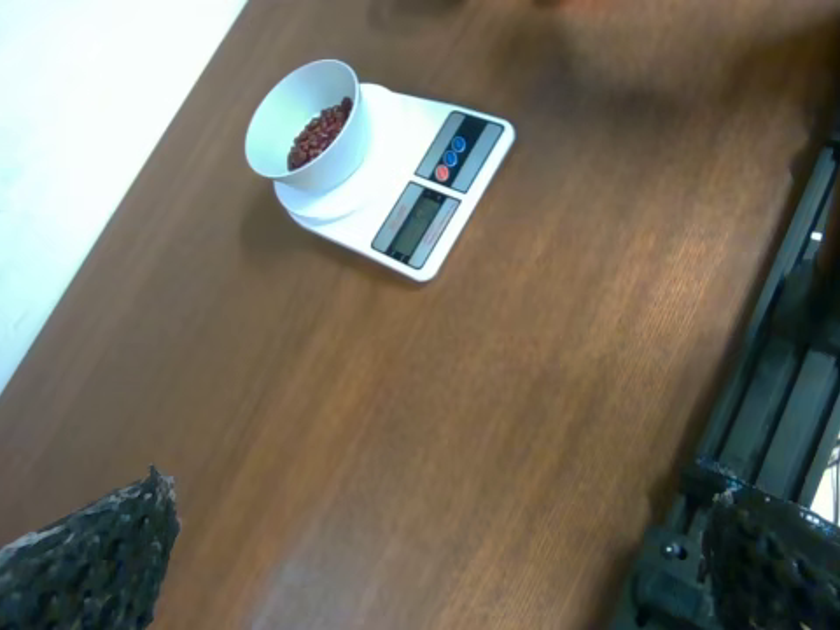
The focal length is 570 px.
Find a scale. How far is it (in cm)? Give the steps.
Position in the image: (396, 212)
Opposite edges: (345, 247), (430, 100)
Apparent size = sqrt((430 - 345)^2 + (247 - 100)^2) = 170 px
Actual size: about 15.5 cm
Depth = focal length * actual size / apparent size = 570 * 15.5 / 170 = 52.0 cm
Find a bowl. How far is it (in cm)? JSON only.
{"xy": [321, 81], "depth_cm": 51.2}
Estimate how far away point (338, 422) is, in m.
0.456
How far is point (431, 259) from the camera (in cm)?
45.4
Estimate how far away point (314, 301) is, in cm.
51.6
